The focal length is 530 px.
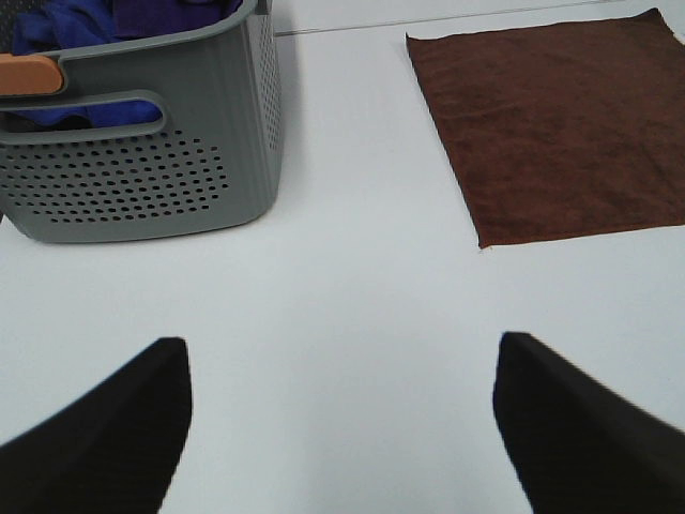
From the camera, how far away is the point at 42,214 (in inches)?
17.13

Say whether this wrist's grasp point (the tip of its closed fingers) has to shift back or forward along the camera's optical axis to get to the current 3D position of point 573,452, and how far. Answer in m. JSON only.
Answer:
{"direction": "back", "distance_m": 0.034}

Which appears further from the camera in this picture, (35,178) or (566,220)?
(566,220)

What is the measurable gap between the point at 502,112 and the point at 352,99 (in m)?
0.16

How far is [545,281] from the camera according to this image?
0.43 metres

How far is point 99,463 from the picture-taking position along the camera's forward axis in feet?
0.26

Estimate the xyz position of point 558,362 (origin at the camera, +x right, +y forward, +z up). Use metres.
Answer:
(0.042, 0.102, -0.025)

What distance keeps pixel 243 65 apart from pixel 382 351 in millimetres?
228

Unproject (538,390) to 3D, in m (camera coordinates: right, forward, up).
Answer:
(0.037, 0.099, -0.029)

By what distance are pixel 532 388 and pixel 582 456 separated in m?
0.02

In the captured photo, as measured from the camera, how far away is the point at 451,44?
66.2cm

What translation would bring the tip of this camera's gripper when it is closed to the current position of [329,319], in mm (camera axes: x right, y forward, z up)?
(-9, 292, -36)

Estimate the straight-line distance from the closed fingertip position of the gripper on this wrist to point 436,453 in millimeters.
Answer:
258

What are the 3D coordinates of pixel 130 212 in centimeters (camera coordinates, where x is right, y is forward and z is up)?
(-17.3, 43.7, 1.7)

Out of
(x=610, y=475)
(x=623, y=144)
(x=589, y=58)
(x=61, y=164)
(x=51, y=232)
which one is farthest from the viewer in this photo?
(x=589, y=58)

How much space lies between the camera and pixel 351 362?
0.39 m

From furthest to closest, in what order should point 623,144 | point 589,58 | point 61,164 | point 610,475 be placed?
point 589,58
point 623,144
point 61,164
point 610,475

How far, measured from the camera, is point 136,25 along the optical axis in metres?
0.53

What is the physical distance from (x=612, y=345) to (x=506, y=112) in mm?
276

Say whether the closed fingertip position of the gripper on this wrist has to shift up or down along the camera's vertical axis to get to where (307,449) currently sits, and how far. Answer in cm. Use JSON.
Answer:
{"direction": "down", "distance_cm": 11.0}

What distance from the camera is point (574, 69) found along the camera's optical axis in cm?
61.6

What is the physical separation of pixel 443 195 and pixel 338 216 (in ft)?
0.33

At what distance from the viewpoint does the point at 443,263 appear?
443mm

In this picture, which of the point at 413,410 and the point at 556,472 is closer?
the point at 556,472

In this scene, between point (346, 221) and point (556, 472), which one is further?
point (346, 221)

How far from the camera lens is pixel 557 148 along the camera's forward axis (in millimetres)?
528

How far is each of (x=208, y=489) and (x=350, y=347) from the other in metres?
0.13
